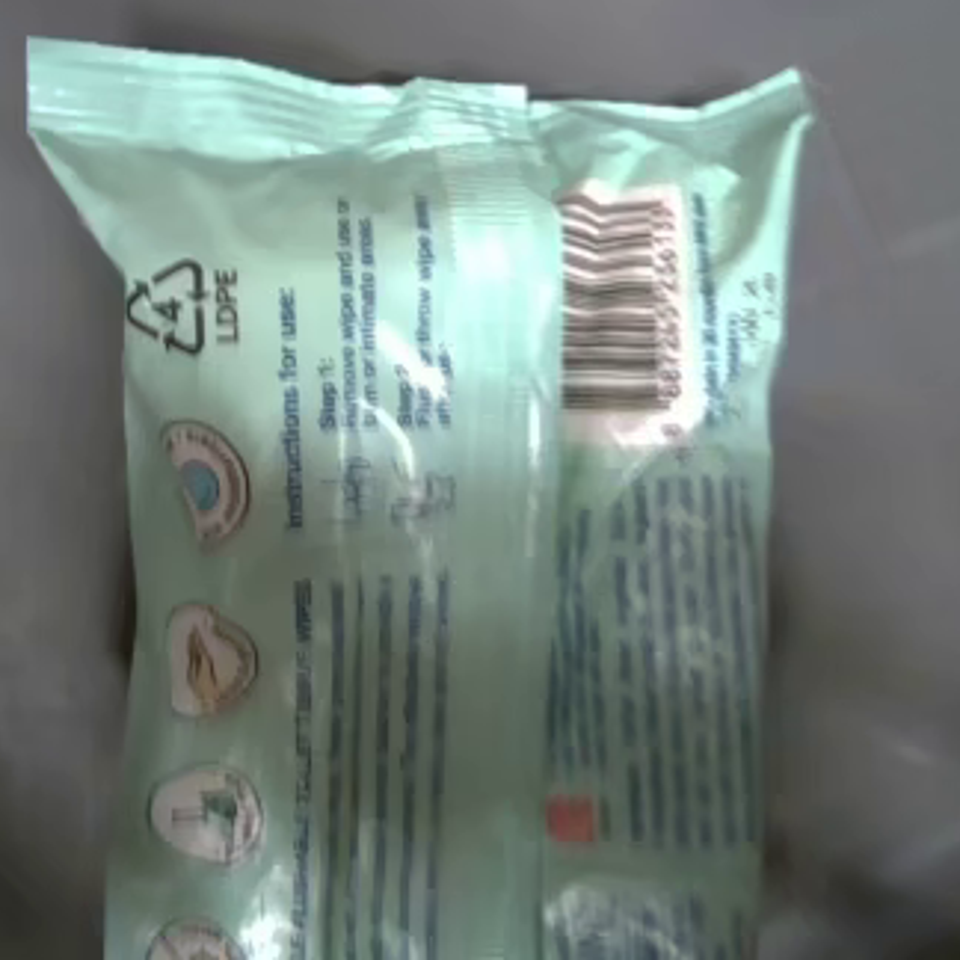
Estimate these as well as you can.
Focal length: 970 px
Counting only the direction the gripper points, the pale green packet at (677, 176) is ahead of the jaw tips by 4.6 cm.
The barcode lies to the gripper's right.
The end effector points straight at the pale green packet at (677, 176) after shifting 2.7 cm right and 4.9 cm up.
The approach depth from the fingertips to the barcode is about 3.6 cm.
